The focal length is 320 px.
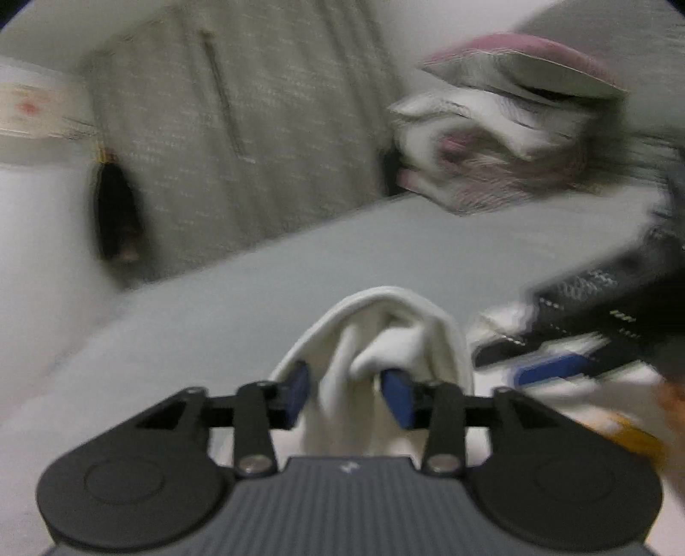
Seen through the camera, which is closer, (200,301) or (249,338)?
(249,338)

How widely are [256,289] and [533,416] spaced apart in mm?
702

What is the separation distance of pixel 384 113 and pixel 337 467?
8.370 ft

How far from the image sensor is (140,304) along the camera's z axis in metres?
1.09

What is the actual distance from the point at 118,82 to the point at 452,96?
2.79 metres

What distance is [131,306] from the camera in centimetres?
114.8

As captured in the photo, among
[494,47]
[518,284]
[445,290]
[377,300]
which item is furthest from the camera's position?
[494,47]

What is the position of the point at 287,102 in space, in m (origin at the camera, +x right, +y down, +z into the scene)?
(-0.464, -1.443, 2.050)

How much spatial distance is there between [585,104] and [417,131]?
0.58 metres

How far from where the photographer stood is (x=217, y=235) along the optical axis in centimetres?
230.3

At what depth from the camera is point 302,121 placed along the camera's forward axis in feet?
6.94

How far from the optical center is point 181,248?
2294mm

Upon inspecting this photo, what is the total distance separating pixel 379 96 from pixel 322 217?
3.508 feet

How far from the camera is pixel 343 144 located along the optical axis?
221.1cm

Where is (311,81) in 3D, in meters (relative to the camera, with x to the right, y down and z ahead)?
(-0.285, -1.614, 2.018)

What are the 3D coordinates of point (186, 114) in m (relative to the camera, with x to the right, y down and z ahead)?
(-1.270, -1.412, 1.966)

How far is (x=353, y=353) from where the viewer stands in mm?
146

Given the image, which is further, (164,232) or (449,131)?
(164,232)

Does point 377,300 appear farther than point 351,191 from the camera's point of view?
No

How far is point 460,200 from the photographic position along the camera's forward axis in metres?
0.82

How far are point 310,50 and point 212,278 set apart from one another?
2051 millimetres

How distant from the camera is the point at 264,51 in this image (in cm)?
187.9

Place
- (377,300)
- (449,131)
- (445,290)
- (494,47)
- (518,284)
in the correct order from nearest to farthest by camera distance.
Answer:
(377,300)
(518,284)
(445,290)
(494,47)
(449,131)
